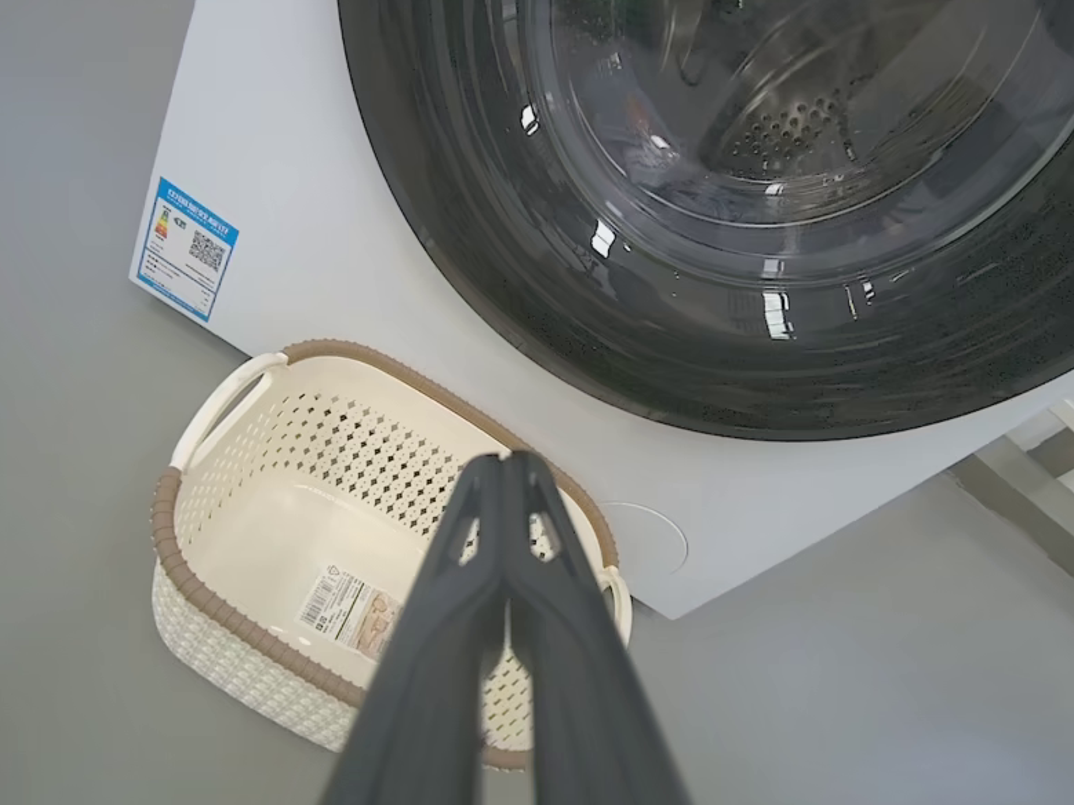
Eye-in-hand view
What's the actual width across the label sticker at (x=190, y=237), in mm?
67 mm

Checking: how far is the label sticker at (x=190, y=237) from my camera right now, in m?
0.498 m

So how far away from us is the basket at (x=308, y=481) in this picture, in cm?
53.2 cm

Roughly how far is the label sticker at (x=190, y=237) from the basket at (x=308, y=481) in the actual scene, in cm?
20.5 cm

